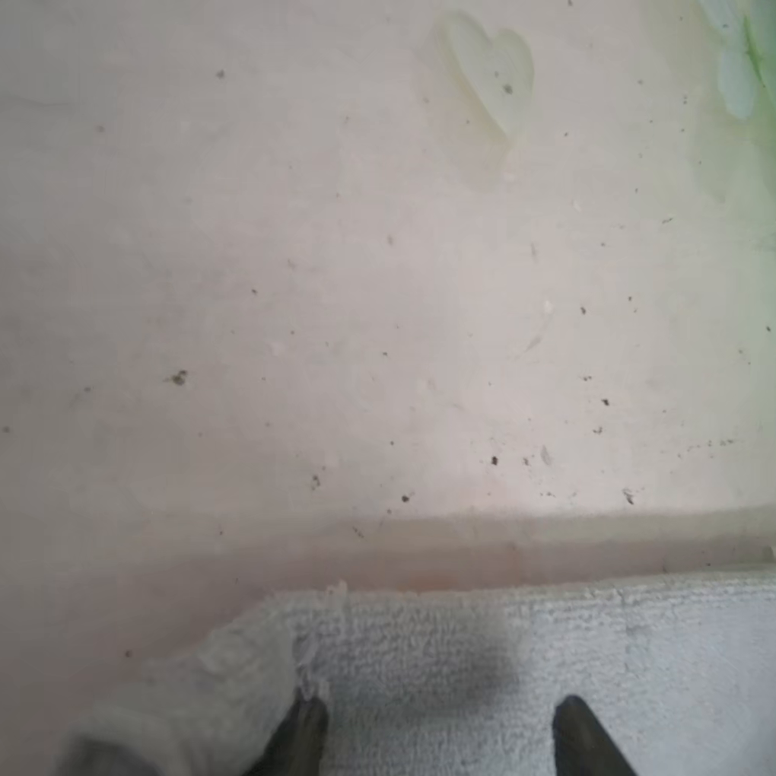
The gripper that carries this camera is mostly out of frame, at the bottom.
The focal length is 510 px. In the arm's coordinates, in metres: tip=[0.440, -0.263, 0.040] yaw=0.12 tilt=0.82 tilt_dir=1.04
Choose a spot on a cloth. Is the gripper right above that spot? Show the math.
Cloth: at (739, 676)
Spot straight below the gripper: (398, 713)
Error right in the image ≈ 0.121 m
Error up in the image ≈ -0.010 m (as if seen from straight overhead; perspective puts the point's pixel above the landing spot)
Image right, in the arm's axes = (cos(yaw), sin(yaw)) = (cos(0.12), sin(0.12)) = (0.993, 0.120)
Image up, in the arm's axes = (-sin(yaw), cos(yaw)) = (-0.120, 0.993)
Move = error right × image right + error up × image up = 0.121 × (0.993, 0.120) + (-0.010) × (-0.120, 0.993) = (0.121, 0.005) m
New position = tip + move = (0.440, -0.263) + (0.121, 0.005) = (0.561, -0.258) m
Distance to move = √(0.121² + 0.005²) = 0.121 m
Lined up (within 0.02 m)? 0.121 ≥ 0.02, so no
